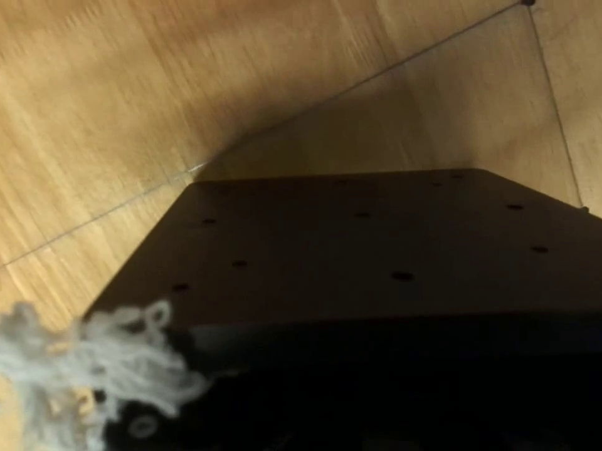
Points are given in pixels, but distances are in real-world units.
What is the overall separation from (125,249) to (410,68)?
6.18 inches

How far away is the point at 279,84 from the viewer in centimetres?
20.2

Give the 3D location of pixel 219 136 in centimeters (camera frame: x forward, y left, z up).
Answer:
(20.8, 3.7, 4.0)

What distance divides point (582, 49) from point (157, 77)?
184 millimetres

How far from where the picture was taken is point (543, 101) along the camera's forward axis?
8.29 inches

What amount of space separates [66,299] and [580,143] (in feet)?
0.847

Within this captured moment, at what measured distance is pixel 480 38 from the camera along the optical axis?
20.1 cm

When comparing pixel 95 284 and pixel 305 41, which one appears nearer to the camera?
pixel 305 41

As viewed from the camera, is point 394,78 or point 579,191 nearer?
point 394,78

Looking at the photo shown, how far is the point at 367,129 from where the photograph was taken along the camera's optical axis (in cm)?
21.0

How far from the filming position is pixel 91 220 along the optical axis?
8.51 inches

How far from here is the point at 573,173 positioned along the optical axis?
0.222 meters

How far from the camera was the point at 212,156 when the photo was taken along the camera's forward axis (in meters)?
0.210

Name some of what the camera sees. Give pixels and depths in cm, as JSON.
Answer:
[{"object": "wooden table", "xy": [33, 126], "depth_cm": 20.2}]

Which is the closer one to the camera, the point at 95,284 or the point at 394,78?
the point at 394,78

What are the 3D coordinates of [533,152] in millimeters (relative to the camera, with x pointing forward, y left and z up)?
(217, -107, 34)

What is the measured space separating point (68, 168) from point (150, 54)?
0.213 ft

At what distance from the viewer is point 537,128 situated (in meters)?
0.214
